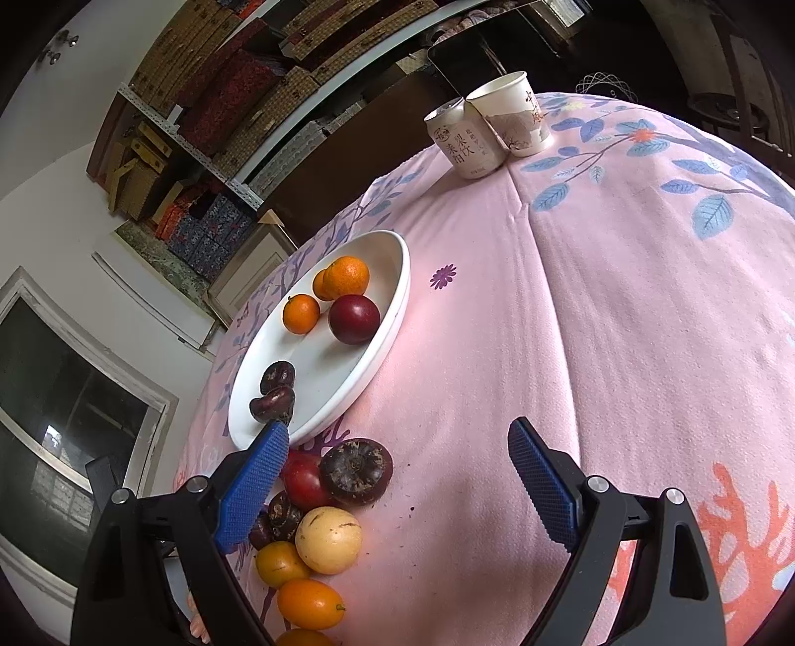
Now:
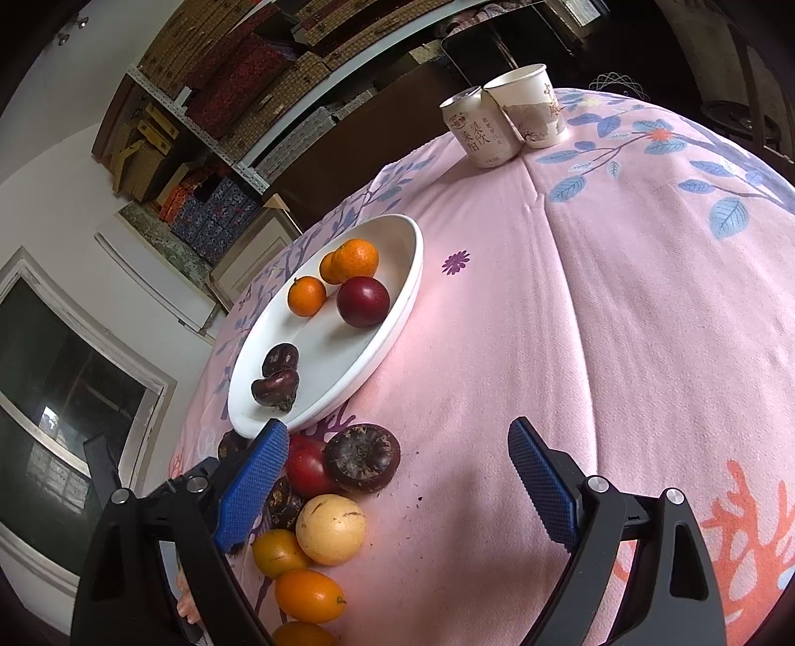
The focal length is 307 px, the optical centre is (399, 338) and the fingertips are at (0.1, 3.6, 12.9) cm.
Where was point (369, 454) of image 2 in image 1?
[362, 467]
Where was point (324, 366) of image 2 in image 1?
[319, 383]
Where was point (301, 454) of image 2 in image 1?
[298, 469]
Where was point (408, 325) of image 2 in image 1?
[397, 341]
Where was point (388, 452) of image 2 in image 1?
[380, 465]
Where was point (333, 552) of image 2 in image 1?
[330, 561]
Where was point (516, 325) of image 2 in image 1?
[500, 337]
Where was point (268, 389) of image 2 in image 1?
[264, 407]
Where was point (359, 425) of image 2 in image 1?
[352, 440]
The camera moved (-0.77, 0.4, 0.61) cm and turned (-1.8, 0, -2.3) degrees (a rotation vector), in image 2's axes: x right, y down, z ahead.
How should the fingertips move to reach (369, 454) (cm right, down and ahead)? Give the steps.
Match in image 1: (362, 467)
Lens distortion: too large to triangulate
Depth by eye ≈ 15.6 cm
Right of the camera ≈ -1.6 cm
Down from the camera ≈ 6.2 cm
From the fingertips = (right, down, depth) - fingertips = (-1.6, 6.2, 15.6) - (0.1, 3.6, 12.9) = (-1.7, 2.6, 2.7) cm
Would the fingertips close on that exact spot? no
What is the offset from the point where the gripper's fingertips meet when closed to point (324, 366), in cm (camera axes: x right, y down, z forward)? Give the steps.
Match in image 1: (319, 383)
Lens distortion: small
Corrected for the turn = (319, 383) rotated by (1.8, 0, 2.3) degrees = (318, 370)
Shift in x = 318 - 324 = -6 px, too small to triangulate
Depth by eye ≈ 25.6 cm
Right of the camera ≈ -6.4 cm
Down from the camera ≈ 2.4 cm
From the fingertips = (right, down, depth) - fingertips = (-6.4, 2.4, 25.6) - (0.1, 3.6, 12.9) = (-6.5, -1.2, 12.7) cm
Would the fingertips close on that exact spot? no
